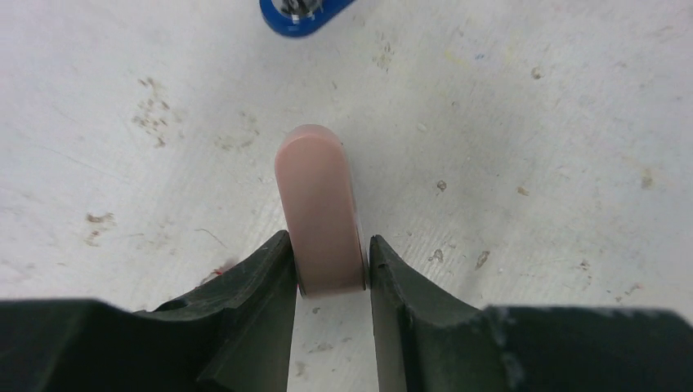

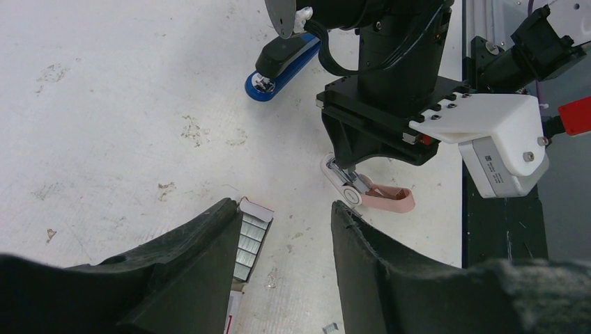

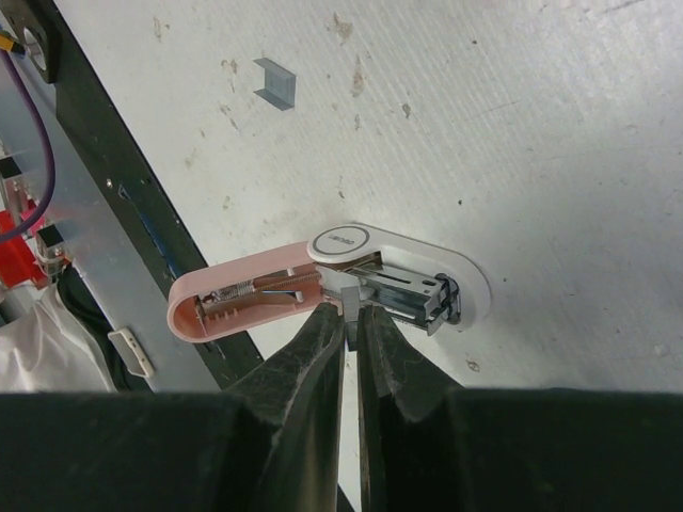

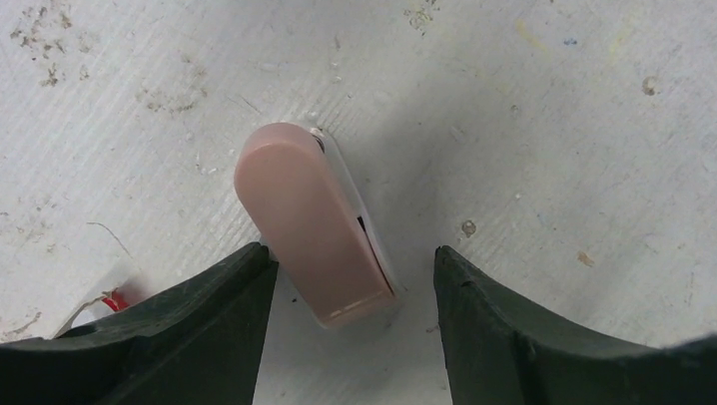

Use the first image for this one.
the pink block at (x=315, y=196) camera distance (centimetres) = 10.9
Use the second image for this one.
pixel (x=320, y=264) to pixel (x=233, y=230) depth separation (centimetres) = 17.7
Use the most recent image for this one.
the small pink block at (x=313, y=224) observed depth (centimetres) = 11.0
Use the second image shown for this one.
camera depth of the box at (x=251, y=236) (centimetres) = 29.3
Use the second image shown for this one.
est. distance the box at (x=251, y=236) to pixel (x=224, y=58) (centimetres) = 21.7
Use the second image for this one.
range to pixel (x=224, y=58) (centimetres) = 36.3
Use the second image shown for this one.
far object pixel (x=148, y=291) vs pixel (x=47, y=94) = pixel (x=47, y=94)
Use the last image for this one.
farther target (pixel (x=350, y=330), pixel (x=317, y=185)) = pixel (x=350, y=330)
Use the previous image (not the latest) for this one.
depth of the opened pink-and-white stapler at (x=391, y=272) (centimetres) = 16.0
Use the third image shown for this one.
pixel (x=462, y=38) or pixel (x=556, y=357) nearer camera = pixel (x=462, y=38)
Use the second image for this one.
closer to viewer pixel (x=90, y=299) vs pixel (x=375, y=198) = pixel (x=90, y=299)
